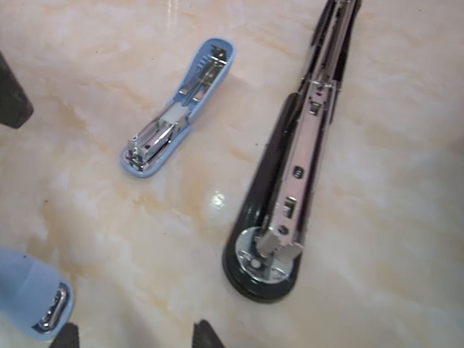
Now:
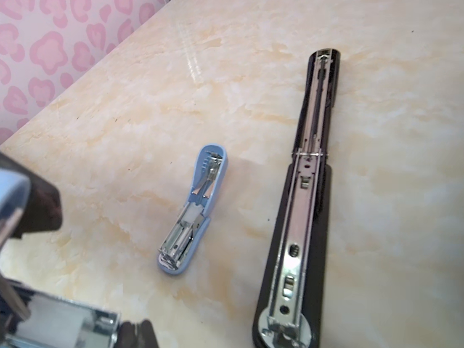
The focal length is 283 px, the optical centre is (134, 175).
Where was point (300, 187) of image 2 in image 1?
[310, 112]
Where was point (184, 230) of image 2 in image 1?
[162, 130]
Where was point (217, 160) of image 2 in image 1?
[219, 62]
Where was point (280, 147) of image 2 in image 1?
[280, 77]
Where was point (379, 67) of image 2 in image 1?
[387, 32]
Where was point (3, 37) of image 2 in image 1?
out of view
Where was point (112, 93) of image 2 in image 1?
out of view
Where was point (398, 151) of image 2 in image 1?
[393, 112]
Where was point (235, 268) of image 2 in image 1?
[212, 185]
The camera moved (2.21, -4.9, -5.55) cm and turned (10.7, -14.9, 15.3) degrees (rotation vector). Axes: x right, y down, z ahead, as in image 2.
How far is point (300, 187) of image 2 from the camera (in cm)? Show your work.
Match in image 1: (310, 112)
Lens distortion: small
Without the rotation = (310, 112) rotated by (-10.7, 14.9, -15.3) degrees = (400, 96)
Parallax in x = 400 - 300 = 100 px
Pixels from centre = 400 - 134 = 266 px
Depth = (focal length * move right - pixels from centre * move ahead) / parallax = (283 * 2.21 - 266 * (-5.55)) / 100 = (625.43 - (-1476.3)) / 100 = 2101.73 / 100 = 21.0 cm
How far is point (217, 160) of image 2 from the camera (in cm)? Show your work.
Match in image 1: (219, 62)
Lens distortion: small, but non-square pixels can throw off triangulation
Estimated depth: about 25.2 cm
